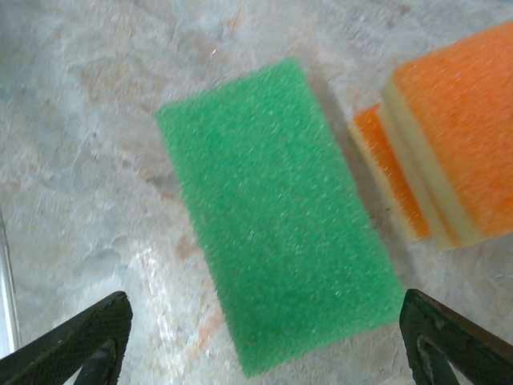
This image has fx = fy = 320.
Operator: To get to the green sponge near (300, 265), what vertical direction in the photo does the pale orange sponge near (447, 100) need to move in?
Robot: down
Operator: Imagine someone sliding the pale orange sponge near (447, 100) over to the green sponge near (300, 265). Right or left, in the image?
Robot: left
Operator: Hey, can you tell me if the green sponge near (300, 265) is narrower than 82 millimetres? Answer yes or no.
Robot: yes
